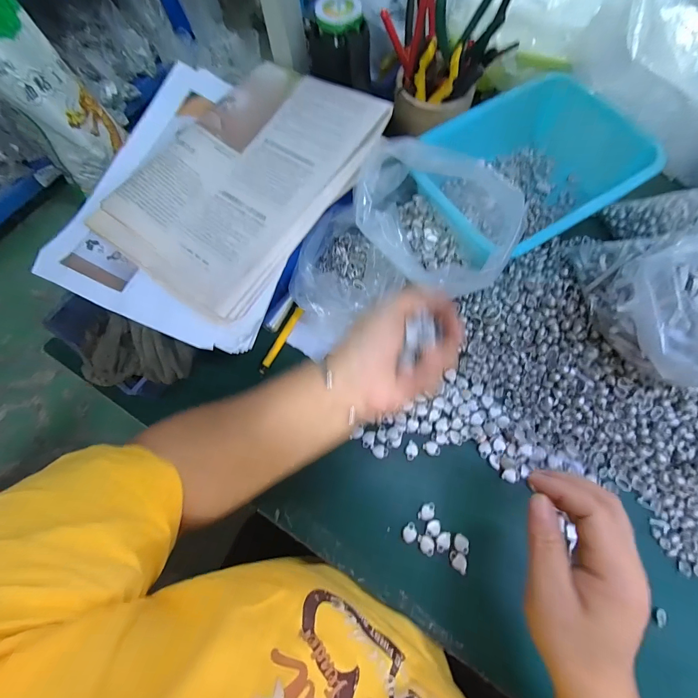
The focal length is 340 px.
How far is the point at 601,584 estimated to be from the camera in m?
0.193

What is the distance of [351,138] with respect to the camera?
1.138 ft

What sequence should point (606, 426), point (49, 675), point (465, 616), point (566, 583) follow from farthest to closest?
point (606, 426) > point (465, 616) > point (566, 583) > point (49, 675)

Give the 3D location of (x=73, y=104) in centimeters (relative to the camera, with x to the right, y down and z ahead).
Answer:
(-86.4, -76.6, 106.8)

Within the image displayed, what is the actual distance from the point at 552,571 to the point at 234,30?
1947 millimetres

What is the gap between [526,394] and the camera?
0.367 m

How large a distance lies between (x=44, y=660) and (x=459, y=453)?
0.323 meters

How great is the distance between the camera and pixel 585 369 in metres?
0.341

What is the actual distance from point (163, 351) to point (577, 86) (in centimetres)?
59.6

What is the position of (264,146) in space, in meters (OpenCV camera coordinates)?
(-0.091, -0.216, 0.364)

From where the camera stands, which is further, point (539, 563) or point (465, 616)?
point (465, 616)

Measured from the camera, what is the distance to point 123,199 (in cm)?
34.6

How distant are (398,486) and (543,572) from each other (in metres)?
0.153

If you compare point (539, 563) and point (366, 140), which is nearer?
point (539, 563)

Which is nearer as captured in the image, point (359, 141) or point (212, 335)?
point (212, 335)

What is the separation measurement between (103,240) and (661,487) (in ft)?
1.995

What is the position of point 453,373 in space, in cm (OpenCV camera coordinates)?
(11.8, 2.8, 38.3)

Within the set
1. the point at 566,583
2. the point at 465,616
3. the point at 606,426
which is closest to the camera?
the point at 566,583

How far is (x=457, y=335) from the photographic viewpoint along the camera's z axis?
258mm

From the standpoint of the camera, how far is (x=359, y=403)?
0.797 ft

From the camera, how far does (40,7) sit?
45.12 inches

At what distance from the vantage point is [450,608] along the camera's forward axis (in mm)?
311

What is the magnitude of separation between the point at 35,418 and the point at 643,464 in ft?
5.062
